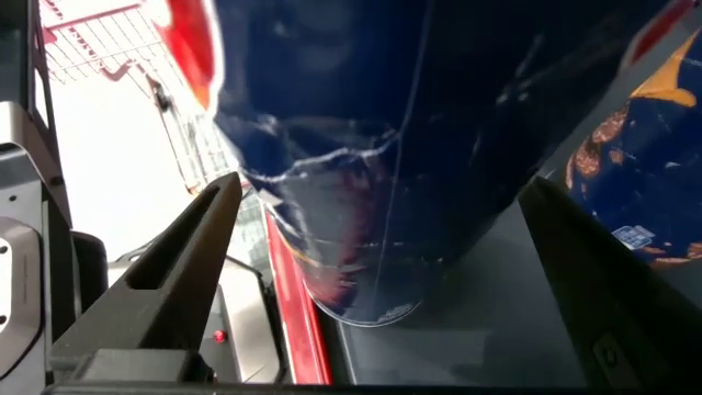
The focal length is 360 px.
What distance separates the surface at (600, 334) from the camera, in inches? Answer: Approx. 3.2 in
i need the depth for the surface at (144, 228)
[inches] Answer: Approx. 43.4 in
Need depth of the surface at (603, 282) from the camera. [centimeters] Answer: Approx. 7.9 cm
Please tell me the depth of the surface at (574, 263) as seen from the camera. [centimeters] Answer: Approx. 9.0 cm
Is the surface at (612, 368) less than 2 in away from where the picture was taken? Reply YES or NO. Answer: NO
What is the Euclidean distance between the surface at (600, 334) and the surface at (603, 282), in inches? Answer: Approx. 0.5 in
